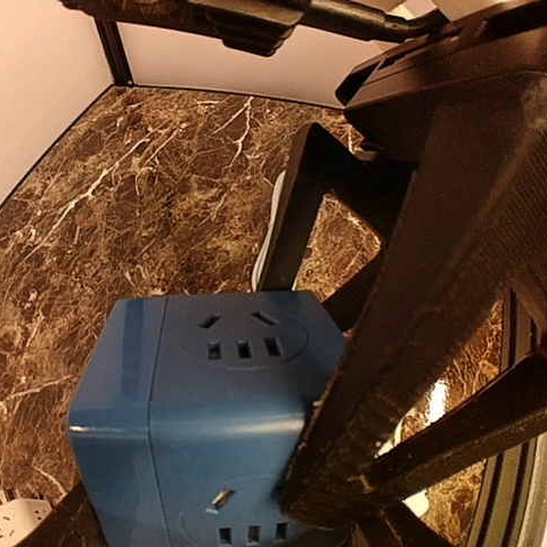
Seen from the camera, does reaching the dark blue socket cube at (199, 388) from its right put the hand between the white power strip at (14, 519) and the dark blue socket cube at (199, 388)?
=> no
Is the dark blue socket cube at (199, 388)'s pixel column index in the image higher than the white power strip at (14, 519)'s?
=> yes
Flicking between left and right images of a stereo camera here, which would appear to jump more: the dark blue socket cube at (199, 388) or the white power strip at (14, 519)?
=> the dark blue socket cube
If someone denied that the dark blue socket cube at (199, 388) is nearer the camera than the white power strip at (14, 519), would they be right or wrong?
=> wrong
